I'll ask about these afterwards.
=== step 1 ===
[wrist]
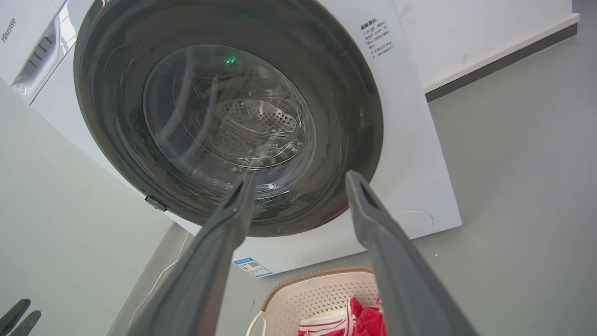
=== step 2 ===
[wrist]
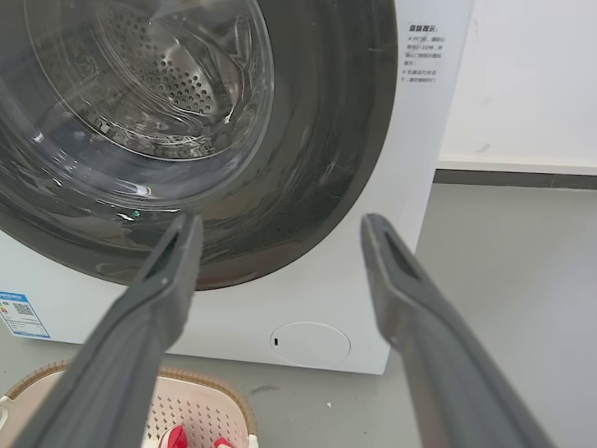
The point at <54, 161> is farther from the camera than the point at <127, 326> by 0.361 m.
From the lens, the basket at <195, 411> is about 0.516 m away.
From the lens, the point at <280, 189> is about 0.398 m away.
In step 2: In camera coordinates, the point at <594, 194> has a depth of 1.075 m.
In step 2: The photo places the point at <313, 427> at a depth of 0.601 m.
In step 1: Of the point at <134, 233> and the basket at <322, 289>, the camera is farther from the point at <134, 233>.
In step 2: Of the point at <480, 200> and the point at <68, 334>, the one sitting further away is the point at <480, 200>.
